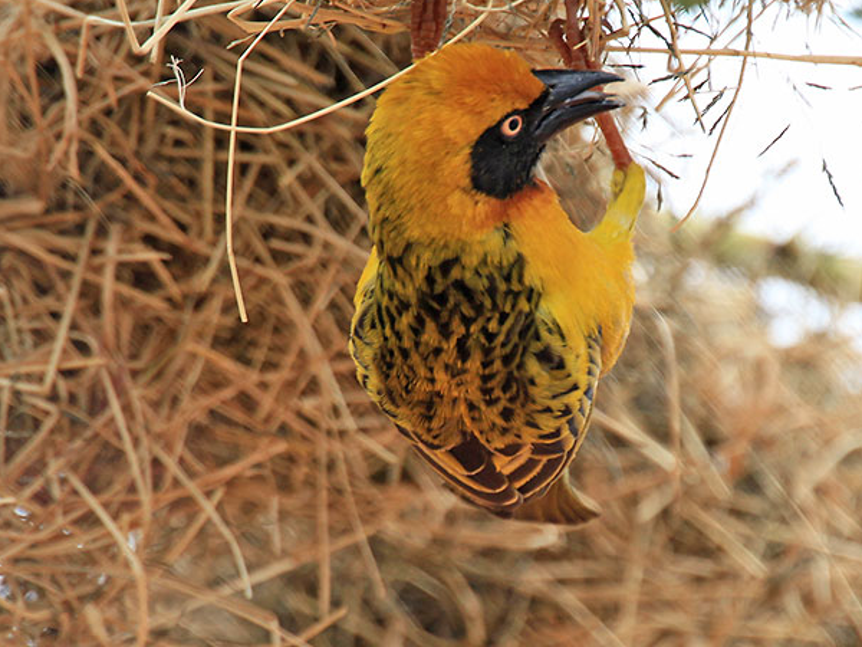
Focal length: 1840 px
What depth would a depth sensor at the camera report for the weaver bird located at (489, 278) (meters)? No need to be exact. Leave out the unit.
0.38
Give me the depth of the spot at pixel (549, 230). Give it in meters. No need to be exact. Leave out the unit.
0.39
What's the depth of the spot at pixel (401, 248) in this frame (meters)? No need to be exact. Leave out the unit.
0.38
